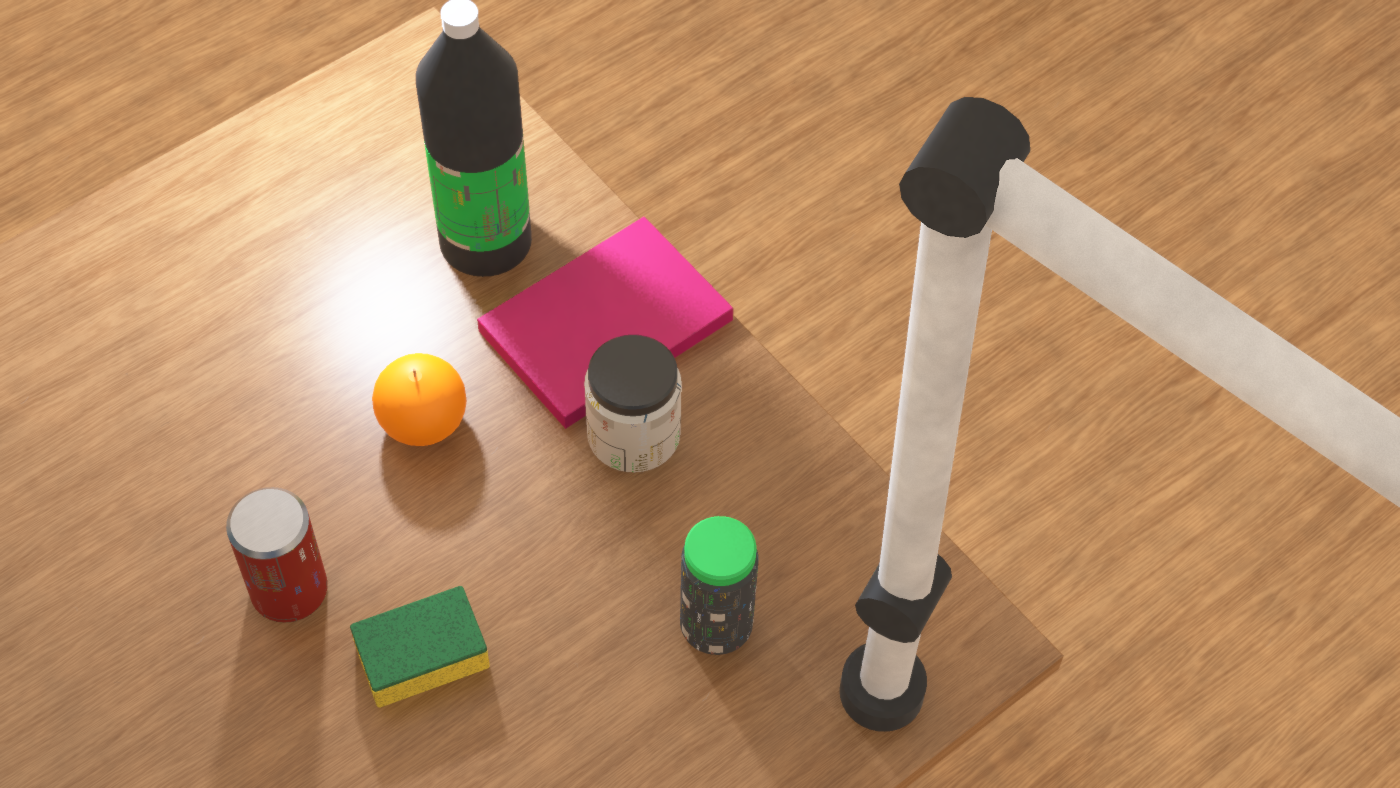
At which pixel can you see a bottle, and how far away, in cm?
(474, 146), 178.9 cm

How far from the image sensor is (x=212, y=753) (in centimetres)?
168.8

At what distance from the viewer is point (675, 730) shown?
170.6 centimetres

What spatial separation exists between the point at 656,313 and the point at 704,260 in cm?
93.9

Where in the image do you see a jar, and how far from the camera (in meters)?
(718, 585), 1.636 meters

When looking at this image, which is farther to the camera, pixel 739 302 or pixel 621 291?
pixel 739 302

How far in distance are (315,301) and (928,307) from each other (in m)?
0.852

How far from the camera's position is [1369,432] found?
112.1cm

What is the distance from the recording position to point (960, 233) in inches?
45.41

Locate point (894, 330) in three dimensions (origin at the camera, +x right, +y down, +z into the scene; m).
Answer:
(0.261, -0.085, 2.780)

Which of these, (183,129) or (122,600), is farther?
(183,129)

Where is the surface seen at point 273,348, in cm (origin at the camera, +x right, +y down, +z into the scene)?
(-39.1, -4.2, 190.2)

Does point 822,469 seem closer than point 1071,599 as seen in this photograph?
Yes

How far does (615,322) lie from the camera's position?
6.230ft

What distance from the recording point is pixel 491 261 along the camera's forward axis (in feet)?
6.337

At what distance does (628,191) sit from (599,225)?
3.025 ft

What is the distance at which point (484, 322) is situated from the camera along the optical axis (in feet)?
6.222

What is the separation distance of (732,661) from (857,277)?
1.166 m

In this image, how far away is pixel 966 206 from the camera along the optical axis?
113.3cm
